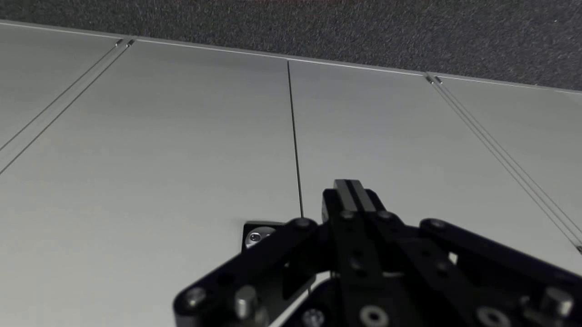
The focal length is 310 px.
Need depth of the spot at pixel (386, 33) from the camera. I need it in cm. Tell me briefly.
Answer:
Estimated at 132.8 cm.
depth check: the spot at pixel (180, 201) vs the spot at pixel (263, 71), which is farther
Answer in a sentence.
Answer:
It would be the spot at pixel (263, 71).
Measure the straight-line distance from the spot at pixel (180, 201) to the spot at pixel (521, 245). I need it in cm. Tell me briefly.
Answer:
About 74.5 cm, straight-line.
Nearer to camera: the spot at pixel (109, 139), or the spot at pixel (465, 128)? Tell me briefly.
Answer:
the spot at pixel (109, 139)
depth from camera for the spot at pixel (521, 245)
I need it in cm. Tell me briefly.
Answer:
Roughly 68.3 cm.
